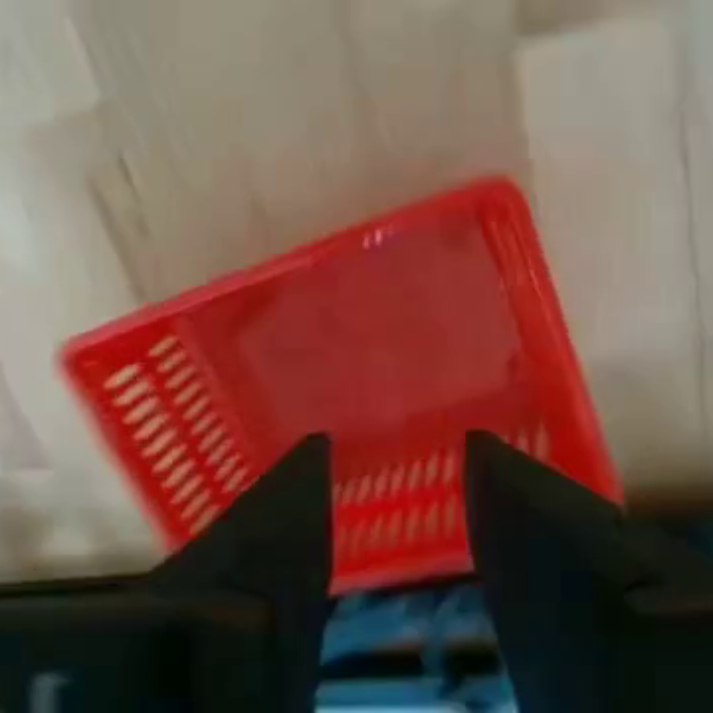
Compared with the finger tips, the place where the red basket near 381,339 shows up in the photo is higher.
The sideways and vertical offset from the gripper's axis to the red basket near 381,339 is 0.008 m to the right and 0.028 m down.
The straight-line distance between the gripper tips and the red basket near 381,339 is 0.147 m.
